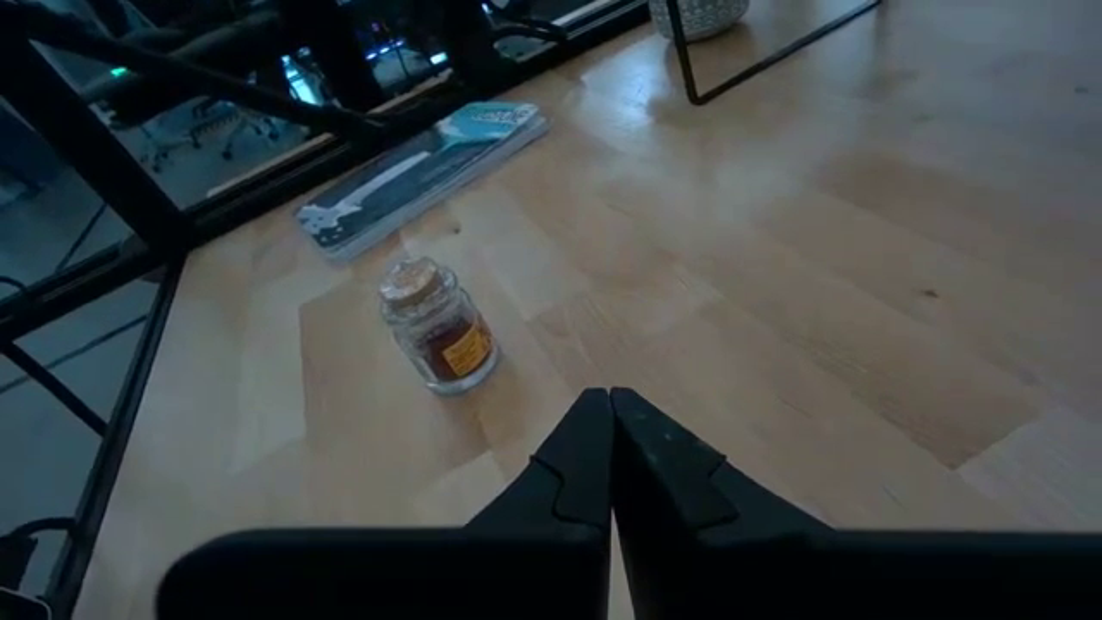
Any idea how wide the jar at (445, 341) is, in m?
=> 0.039 m
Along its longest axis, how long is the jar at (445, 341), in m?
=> 0.067 m
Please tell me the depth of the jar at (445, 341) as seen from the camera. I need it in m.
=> 0.259 m
